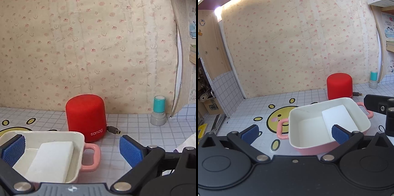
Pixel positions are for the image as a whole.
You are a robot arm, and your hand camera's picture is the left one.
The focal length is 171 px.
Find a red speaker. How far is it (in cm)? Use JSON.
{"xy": [85, 121], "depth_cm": 30.4}
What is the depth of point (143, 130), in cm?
33.8
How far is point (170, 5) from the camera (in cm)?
27.2
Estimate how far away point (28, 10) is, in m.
0.373
